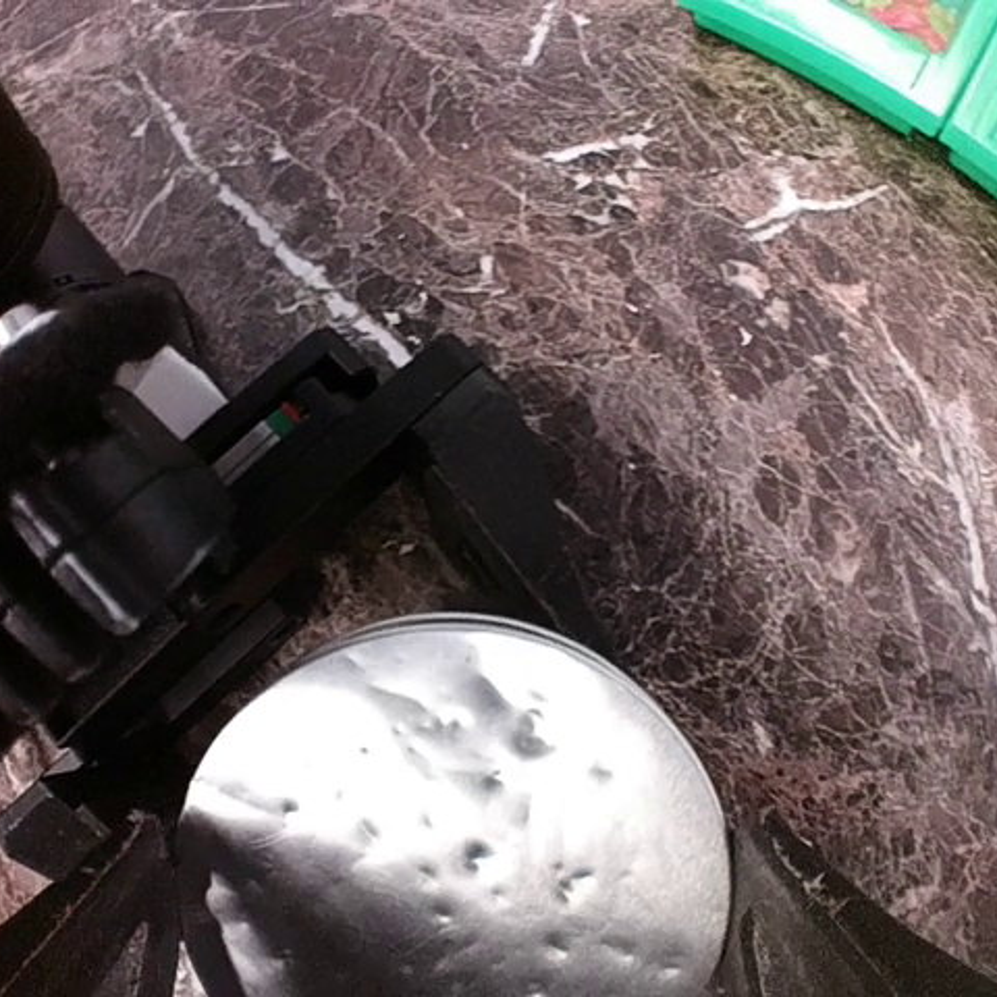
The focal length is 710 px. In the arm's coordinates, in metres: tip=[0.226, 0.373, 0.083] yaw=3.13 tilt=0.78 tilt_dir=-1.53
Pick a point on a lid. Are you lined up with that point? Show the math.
Lid: at (457, 809)
Going straight down, the gripper lands at: (448, 861)
Offset right in the picture ≈ 0.002 m
Offset up in the picture ≈ 0.008 m
Picture right, in the arm's axes = (cos(yaw), sin(yaw)) = (cos(3.13), sin(3.13)) = (-1.000, 0.012)
Picture up, in the arm's axes = (-sin(yaw), cos(yaw)) = (-0.012, -1.000)
Move = offset right * picture right + offset up * picture up = 0.002 * (-1.000, 0.012) + 0.008 * (-0.012, -1.000) = (-0.002, -0.008) m
Target = tip + move = (0.226, 0.373) + (-0.002, -0.008) = (0.224, 0.365) m
Length of the move = sqrt((-0.002)^2 + (-0.008)^2) = 0.008 m
Lined up (within 0.02 m)? 0.008 < 0.02, so yes
